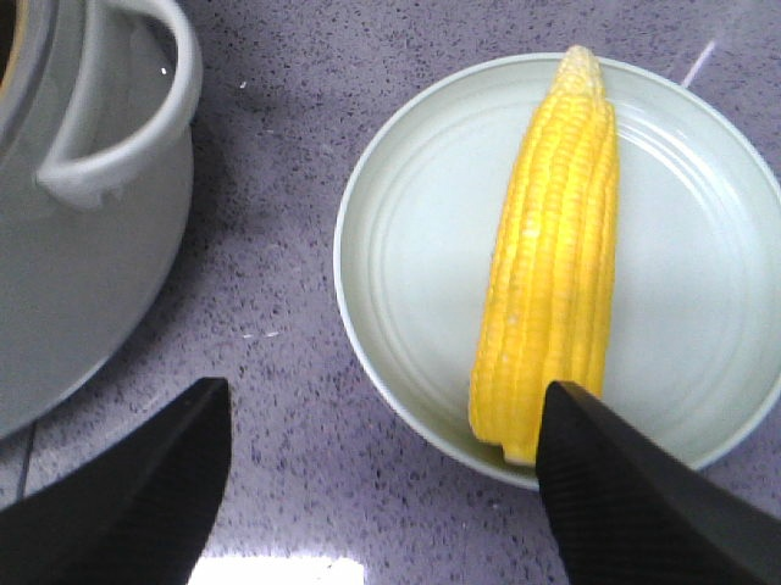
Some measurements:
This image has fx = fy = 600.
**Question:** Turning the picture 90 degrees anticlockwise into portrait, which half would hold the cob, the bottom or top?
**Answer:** Top

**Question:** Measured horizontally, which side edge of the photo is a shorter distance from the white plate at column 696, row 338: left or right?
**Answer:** Right

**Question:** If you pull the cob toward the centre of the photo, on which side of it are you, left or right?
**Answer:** Left

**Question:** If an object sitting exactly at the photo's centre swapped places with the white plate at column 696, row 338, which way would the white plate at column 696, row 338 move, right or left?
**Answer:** Left

